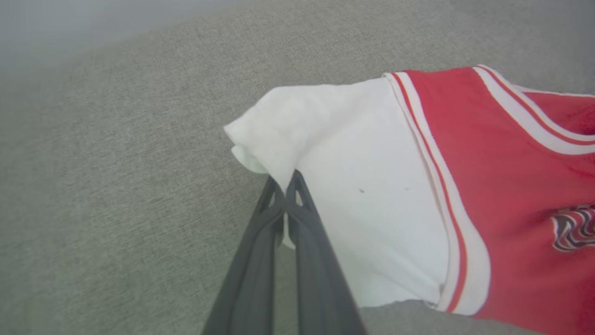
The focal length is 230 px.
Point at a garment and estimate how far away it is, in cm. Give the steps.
Pixel: (496, 159)
Edge pixels: (410, 71), (410, 298)
Size in pixels = 298 − 71 = 227 px
Real size ≈ 15.8 cm
Distance = focal length × real size ÷ size in pixels = 230 × 15.8 ÷ 227 = 16.0 cm
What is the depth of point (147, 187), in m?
0.14
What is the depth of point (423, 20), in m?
0.21
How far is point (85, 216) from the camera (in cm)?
13.0
